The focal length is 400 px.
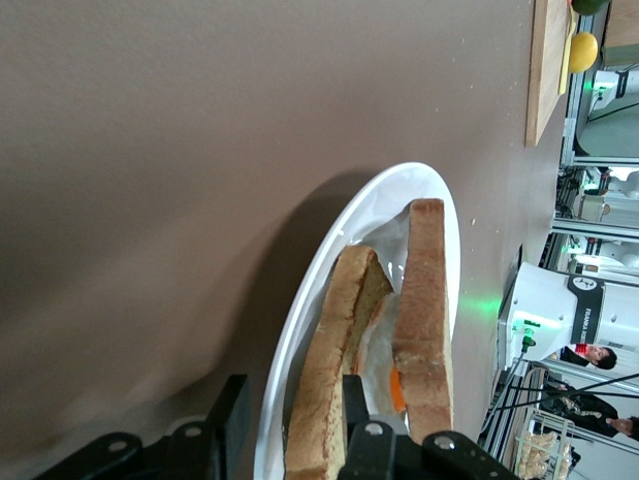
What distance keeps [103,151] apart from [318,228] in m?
0.111

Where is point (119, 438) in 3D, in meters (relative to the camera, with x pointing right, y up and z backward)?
(-0.055, -0.055, -0.108)

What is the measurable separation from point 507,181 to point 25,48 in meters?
0.612

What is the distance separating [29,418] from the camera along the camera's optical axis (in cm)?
10.3

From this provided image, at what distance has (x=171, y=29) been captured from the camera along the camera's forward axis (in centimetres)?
12.1

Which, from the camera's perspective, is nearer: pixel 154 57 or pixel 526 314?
pixel 154 57

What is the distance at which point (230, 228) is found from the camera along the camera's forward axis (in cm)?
15.2

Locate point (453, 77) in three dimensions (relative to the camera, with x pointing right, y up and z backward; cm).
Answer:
(11.3, 13.6, -33.5)

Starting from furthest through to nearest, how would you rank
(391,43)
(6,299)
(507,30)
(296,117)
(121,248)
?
1. (507,30)
2. (391,43)
3. (296,117)
4. (121,248)
5. (6,299)

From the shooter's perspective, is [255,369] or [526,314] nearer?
[255,369]

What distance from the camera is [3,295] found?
95mm

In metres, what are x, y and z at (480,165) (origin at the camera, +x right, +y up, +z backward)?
(0.183, 0.085, -0.455)

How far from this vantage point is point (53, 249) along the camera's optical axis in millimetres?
102

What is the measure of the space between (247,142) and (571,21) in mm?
887

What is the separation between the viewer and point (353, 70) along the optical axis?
0.207 metres

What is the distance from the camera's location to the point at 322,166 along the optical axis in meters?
0.196

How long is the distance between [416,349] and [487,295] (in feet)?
1.670

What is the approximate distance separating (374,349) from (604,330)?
670mm

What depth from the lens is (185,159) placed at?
13.1cm

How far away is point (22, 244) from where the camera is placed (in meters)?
0.097

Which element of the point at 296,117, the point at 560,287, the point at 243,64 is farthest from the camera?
the point at 560,287

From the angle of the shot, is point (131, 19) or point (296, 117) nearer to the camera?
point (131, 19)

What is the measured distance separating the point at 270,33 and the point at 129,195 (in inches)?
3.35
